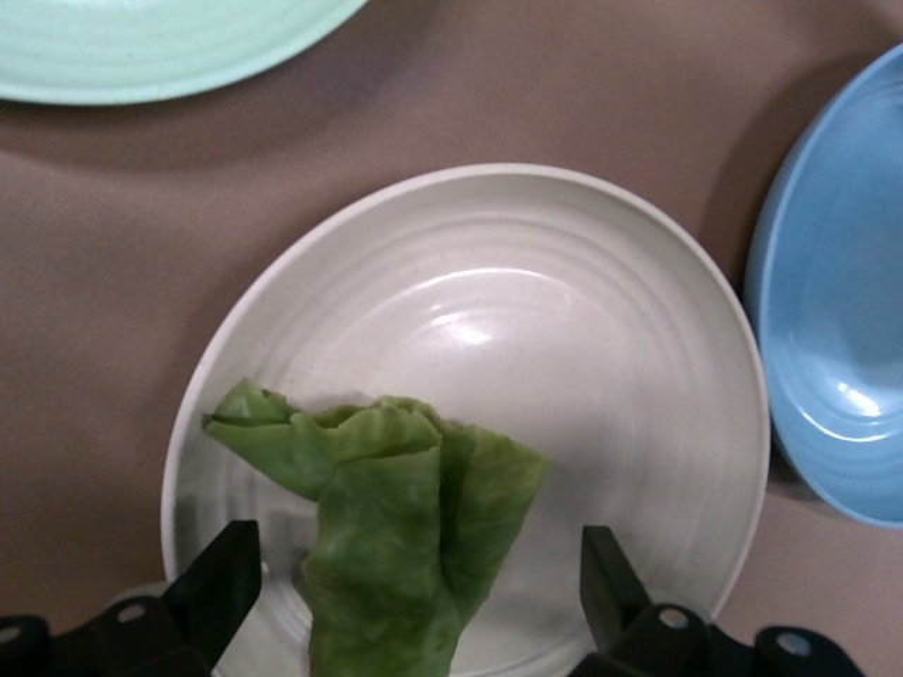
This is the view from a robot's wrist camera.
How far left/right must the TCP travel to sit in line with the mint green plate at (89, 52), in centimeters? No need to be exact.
Left 7 centimeters.
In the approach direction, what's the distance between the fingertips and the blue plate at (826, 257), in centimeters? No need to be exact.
Roughly 6 centimeters.
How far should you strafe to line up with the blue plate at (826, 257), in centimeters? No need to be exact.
Right 16 centimeters.
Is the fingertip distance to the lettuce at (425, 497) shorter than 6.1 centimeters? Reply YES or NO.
YES.
